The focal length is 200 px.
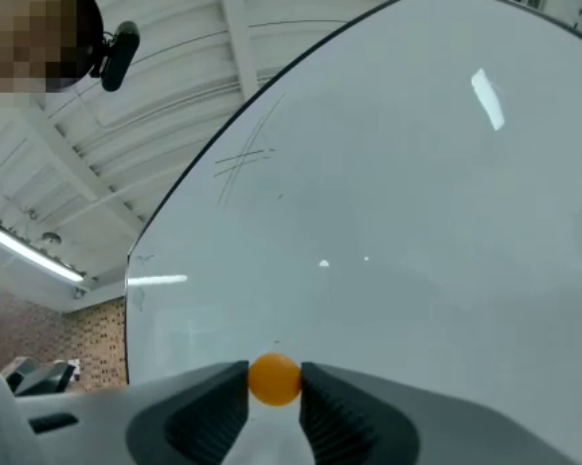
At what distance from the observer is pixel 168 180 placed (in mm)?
1712

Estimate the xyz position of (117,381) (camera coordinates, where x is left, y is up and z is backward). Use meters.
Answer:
(2.103, -1.752, -1.561)

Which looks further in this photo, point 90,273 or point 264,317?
point 90,273

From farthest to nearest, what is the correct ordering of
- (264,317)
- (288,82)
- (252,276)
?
(288,82), (252,276), (264,317)

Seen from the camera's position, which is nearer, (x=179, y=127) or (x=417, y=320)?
(x=417, y=320)

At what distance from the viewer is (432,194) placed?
6.35 inches

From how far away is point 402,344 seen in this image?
0.14 metres

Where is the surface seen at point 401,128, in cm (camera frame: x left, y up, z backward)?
(-11.7, 11.3, -19.6)

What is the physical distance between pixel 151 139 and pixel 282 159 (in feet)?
5.43

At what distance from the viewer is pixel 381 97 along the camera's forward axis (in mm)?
222

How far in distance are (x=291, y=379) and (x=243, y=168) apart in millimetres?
308

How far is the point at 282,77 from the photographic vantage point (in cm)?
36.2

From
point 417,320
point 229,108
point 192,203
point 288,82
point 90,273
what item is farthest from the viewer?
point 90,273

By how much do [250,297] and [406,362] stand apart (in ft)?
0.58

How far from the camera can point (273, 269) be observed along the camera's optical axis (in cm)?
22.8

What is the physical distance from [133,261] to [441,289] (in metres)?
0.78

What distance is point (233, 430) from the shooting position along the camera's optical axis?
69mm

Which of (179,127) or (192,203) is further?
(179,127)

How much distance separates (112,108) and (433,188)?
6.046 ft

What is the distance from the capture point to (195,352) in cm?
25.8

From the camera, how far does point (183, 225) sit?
1.299 ft

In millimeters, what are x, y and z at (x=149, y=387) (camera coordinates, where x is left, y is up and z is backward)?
(54, -58, -53)

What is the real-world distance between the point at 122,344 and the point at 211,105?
2829 mm
